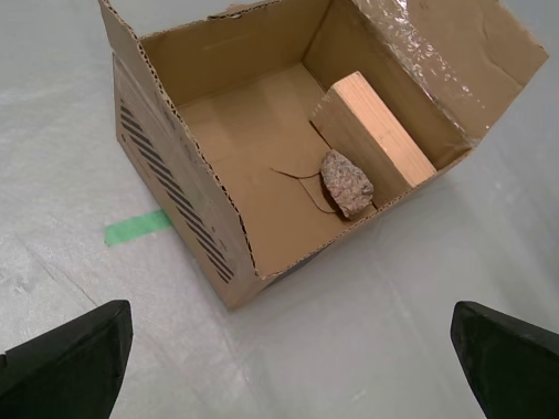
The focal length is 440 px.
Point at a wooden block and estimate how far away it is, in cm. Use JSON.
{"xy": [356, 123], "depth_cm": 41.8}
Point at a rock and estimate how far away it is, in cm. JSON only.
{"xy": [350, 189], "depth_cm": 42.9}
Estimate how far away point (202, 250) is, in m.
0.357
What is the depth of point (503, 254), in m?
0.485
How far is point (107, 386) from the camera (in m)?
0.093
